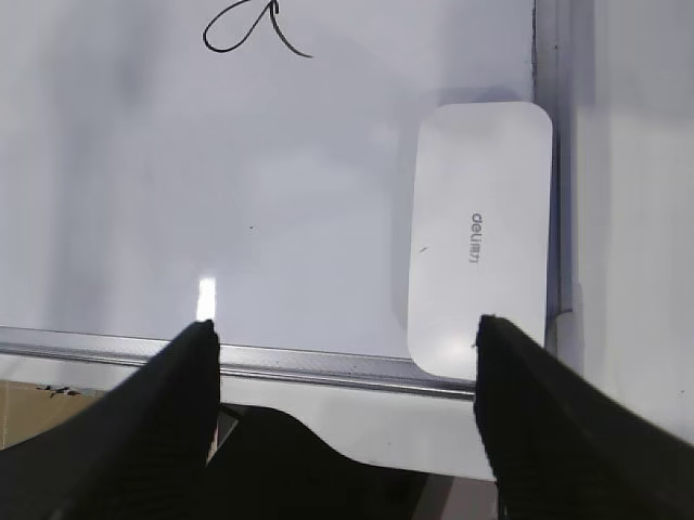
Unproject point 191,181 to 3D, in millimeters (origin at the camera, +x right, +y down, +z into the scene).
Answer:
(-99, -37, 333)

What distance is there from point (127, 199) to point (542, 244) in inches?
10.09

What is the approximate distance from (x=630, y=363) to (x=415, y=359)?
4.06 inches

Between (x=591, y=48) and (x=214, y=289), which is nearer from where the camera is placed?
(x=591, y=48)

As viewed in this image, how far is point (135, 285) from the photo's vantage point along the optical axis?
0.339 metres

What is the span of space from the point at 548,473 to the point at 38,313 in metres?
0.369

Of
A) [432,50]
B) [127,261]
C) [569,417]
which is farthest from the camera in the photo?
[127,261]

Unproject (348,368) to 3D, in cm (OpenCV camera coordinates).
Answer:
(0.0, 7.0, 28.8)

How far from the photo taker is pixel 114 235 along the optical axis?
34.7cm

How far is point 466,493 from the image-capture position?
0.911 feet

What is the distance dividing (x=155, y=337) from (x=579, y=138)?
0.269 metres

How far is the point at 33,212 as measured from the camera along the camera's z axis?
0.371 m

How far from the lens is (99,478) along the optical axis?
0.065 meters

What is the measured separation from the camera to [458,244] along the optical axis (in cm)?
24.4

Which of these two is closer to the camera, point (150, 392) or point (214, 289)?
point (150, 392)

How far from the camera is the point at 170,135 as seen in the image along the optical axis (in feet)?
1.117

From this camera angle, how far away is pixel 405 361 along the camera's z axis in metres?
0.279

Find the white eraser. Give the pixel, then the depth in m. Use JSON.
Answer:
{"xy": [478, 239], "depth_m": 0.241}
